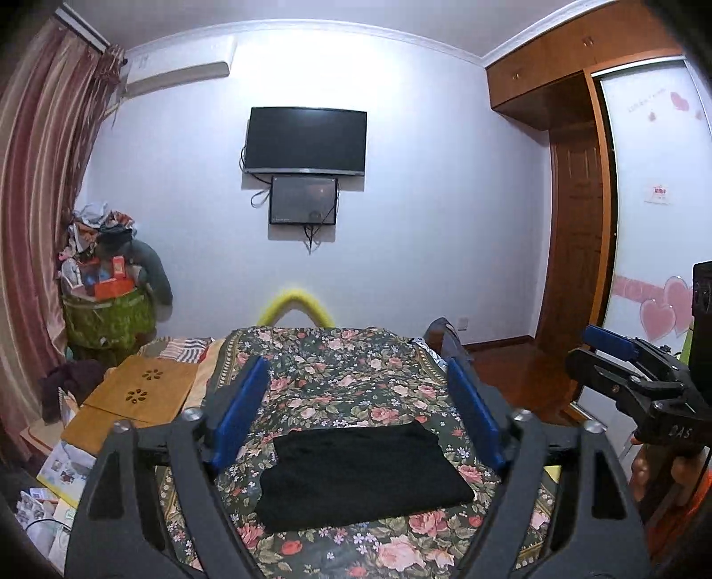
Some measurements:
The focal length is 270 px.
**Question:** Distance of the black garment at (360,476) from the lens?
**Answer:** 0.350 m.

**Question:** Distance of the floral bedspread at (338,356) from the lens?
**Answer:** 0.946 m.

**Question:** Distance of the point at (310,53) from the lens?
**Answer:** 1.355 m.

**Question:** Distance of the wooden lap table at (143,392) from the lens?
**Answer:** 0.593 m.

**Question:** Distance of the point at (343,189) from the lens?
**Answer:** 1.637 m.

